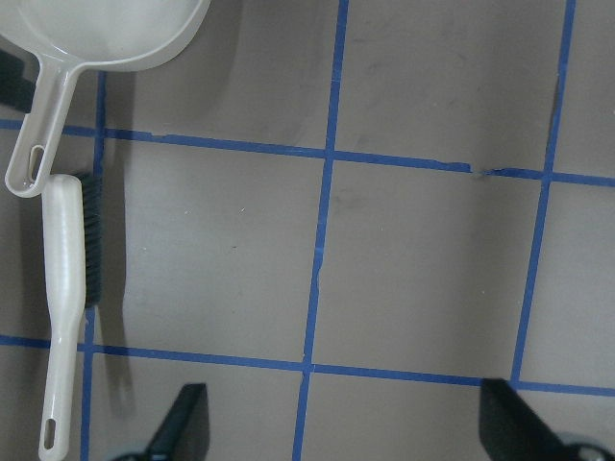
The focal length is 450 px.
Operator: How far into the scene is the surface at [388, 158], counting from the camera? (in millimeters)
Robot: 477 mm
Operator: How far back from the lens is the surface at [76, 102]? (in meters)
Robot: 0.467 m
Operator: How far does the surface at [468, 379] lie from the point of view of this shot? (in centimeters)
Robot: 50.7 cm
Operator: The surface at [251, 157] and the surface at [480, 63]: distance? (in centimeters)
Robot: 26.0 cm
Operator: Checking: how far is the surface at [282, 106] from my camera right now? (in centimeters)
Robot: 46.9 cm
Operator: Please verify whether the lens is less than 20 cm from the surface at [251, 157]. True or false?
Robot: false
